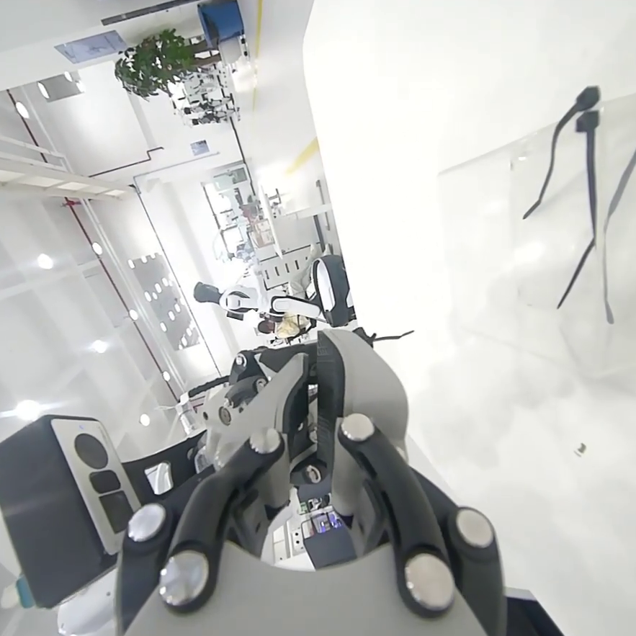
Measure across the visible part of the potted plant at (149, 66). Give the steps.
Physical size ~ 108.9 cm
Endpoints: (122, 82), (195, 42)
Size in pixels = sqrt((195 - 122)**2 + (82 - 42)**2) = 83 px
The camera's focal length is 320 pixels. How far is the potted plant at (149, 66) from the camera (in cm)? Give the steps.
Distance = focal length * physical size / size in pixels = 320 * 108.9 / 83 = 419.9 cm
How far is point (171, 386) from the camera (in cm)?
709.7
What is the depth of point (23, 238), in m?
4.944
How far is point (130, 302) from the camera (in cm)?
651.1
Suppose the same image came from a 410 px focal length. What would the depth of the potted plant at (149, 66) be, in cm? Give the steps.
Distance = focal length * physical size / size in pixels = 410 * 108.9 / 83 = 537.9 cm
